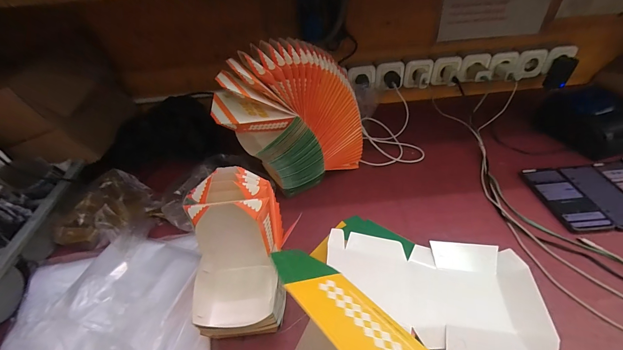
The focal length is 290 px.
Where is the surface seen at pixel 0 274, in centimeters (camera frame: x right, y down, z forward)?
(-51.3, 16.5, 47.4)

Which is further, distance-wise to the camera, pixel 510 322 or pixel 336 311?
pixel 510 322

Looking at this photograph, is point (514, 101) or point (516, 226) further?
point (514, 101)

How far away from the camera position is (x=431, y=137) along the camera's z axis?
780mm

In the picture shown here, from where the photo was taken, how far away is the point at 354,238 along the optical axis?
51.4 centimetres

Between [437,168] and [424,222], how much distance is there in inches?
7.29

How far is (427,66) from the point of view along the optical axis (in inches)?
33.26

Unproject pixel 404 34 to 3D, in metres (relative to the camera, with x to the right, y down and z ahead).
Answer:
(0.272, -0.413, 0.842)

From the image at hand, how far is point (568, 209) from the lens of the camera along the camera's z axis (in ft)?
1.840

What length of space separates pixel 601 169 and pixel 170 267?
928mm

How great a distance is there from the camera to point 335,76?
524 mm

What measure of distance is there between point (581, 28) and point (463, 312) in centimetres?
96.9

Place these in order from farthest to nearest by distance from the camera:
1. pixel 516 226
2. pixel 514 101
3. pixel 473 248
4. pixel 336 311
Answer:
pixel 514 101 → pixel 516 226 → pixel 473 248 → pixel 336 311

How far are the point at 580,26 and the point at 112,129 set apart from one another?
140.6 cm

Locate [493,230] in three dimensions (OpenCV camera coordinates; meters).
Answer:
(0.344, 0.104, 0.542)

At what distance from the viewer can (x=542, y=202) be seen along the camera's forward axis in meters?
0.582

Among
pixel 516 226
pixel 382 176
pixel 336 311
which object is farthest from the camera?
pixel 382 176

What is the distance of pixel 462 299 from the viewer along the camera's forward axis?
0.443m

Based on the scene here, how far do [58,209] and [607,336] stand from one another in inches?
38.51

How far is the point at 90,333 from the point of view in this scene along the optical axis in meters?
0.439

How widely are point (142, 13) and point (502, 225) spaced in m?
1.004

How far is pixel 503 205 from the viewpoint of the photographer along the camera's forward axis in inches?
23.36

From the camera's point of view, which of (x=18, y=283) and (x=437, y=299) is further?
(x=18, y=283)
